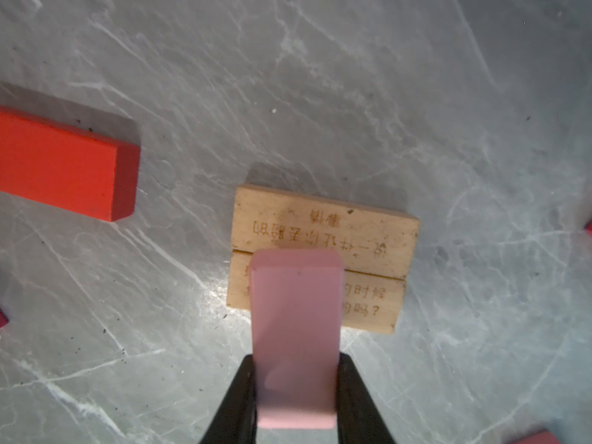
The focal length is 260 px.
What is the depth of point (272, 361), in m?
0.084
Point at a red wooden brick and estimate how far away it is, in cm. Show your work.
Position in the image: (50, 162)
Endpoints: (33, 200), (56, 122)
Span in the image = √((56 − 33)² + (200 − 122)²) = 81 px
Real span ≈ 3.1 cm
Distance from the camera = focal length × real span / span in the image = 260 × 3.1 / 81 = 10.0 cm
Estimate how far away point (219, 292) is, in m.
0.127
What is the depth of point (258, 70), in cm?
10.5
